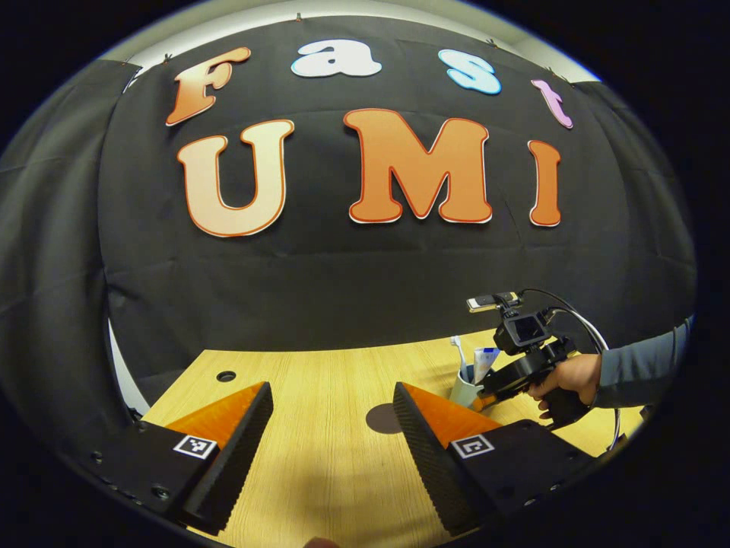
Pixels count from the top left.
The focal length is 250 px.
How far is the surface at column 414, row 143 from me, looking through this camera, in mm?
498 mm

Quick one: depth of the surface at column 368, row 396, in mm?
495 mm

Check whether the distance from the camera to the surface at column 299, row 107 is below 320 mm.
No

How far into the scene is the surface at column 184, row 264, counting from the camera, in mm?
527 mm

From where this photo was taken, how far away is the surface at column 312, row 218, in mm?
545 mm

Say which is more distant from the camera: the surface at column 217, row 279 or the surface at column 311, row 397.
The surface at column 217, row 279

